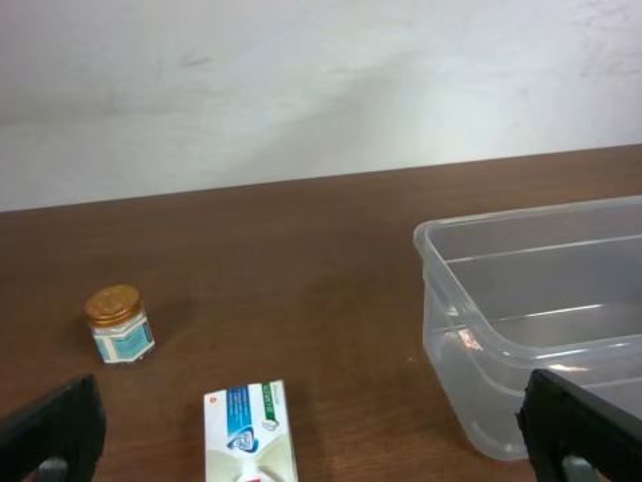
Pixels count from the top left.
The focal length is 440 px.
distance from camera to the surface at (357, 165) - 63 cm.
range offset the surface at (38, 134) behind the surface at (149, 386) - 22 cm.
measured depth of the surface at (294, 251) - 46 cm.
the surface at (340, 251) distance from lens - 46 cm.
